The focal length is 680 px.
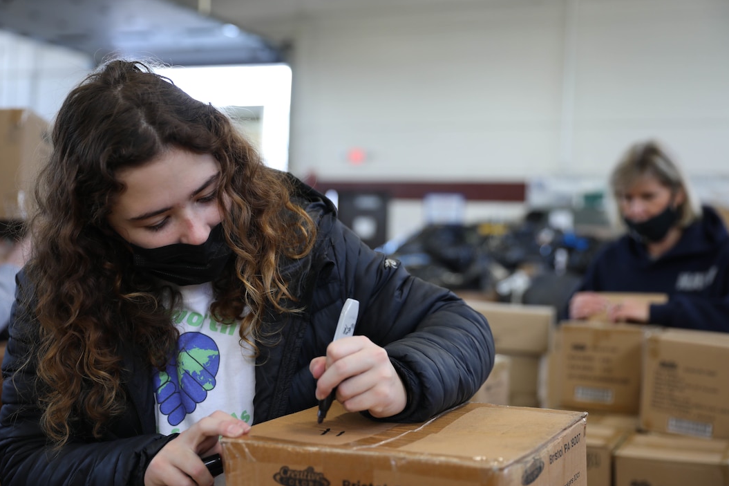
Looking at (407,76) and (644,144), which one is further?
(407,76)

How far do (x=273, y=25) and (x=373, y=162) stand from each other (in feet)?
6.59

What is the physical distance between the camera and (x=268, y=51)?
7450 mm

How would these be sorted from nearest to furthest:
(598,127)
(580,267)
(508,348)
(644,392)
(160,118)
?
1. (160,118)
2. (644,392)
3. (508,348)
4. (580,267)
5. (598,127)

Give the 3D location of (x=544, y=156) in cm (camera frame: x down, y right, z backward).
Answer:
(-82, 172, -650)

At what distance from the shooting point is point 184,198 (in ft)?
3.44

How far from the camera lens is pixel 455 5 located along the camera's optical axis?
686 cm

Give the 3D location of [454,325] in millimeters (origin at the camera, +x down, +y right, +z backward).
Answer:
(128, 140, -1064)

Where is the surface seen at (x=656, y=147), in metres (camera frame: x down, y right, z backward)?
(-0.37, 1.12, -2.63)

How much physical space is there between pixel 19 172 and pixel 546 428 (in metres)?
1.83

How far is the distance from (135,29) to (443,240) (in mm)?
4033

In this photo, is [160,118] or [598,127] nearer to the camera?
[160,118]

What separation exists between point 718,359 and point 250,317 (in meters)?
1.43

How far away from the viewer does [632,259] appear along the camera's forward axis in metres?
2.71

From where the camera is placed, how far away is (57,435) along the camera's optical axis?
102 centimetres

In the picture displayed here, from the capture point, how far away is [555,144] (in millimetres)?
6459

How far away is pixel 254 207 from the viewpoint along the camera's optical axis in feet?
3.75

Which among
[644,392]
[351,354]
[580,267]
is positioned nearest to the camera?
[351,354]

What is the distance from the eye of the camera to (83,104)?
41.2 inches

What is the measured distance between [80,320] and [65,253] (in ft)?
0.38

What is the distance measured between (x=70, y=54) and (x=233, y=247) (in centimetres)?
821

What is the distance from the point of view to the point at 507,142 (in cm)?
665
